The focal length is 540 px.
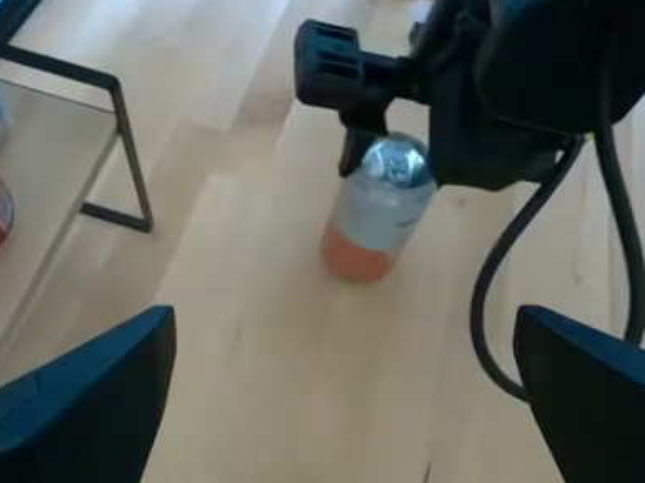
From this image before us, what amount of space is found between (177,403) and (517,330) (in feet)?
1.11

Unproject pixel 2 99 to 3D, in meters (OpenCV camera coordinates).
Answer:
(-0.194, -0.086, 0.313)

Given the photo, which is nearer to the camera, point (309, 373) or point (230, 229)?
point (309, 373)

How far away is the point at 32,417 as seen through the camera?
0.06 meters

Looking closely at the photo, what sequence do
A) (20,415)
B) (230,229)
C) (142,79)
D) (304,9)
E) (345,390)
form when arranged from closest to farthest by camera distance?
(20,415) → (345,390) → (230,229) → (142,79) → (304,9)

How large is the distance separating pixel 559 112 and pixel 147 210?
31.6 cm

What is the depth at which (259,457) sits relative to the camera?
0.39 meters

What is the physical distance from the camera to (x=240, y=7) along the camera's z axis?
1.934 ft

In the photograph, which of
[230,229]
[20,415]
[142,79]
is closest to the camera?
[20,415]

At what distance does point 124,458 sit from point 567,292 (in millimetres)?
484

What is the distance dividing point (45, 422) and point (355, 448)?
37.3 centimetres

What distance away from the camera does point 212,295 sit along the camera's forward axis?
438 millimetres

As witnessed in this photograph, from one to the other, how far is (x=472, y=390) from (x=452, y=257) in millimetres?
117

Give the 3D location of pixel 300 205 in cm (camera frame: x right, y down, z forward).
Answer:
(-2.1, -3.3, 48.9)

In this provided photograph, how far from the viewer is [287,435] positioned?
1.312 feet

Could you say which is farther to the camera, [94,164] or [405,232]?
[405,232]

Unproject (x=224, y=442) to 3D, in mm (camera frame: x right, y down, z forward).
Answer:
(-72, 146, 390)

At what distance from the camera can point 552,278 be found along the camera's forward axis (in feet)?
1.64

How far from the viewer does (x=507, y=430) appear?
0.43 m

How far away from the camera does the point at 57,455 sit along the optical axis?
0.208 ft

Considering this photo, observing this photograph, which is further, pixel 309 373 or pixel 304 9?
pixel 304 9

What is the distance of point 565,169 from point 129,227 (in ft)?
1.10

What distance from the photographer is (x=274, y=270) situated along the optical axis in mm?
457
